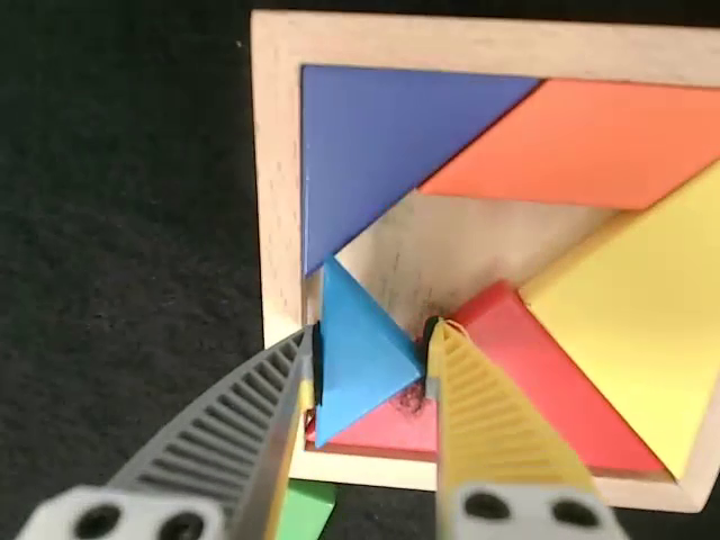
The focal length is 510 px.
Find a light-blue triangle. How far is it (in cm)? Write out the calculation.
Pixel: (354, 377)
Edges: (319, 352), (418, 350)
Apparent span = sqrt((418 - 319)^2 + (352 - 350)^2) = 99 px
True span ≈ 2.4 cm
Distance = focal length * true span / apparent span = 510 * 2.4 / 99 = 12.4 cm
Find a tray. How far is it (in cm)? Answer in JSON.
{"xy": [276, 169], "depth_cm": 11.2}
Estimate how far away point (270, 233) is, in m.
0.119
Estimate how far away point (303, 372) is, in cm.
11.2
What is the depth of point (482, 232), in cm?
12.0
